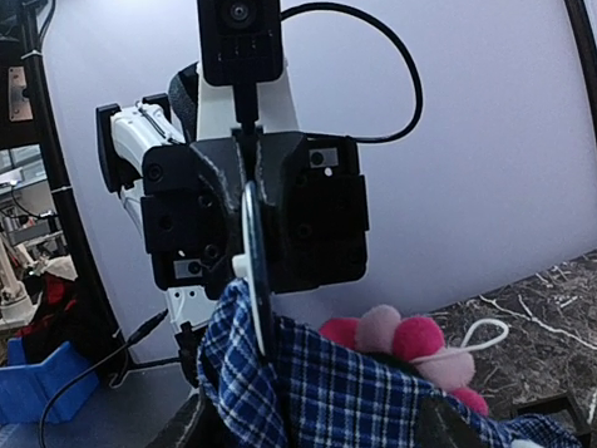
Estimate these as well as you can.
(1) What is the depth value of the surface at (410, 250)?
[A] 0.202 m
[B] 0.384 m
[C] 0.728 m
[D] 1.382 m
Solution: [C] 0.728 m
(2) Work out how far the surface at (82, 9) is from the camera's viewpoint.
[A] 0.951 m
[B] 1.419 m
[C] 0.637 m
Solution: [C] 0.637 m
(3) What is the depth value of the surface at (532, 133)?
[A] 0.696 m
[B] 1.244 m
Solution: [A] 0.696 m
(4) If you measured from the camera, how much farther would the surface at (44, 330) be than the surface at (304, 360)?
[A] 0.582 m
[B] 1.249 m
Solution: [A] 0.582 m
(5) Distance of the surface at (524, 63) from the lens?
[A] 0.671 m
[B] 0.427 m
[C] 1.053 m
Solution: [A] 0.671 m
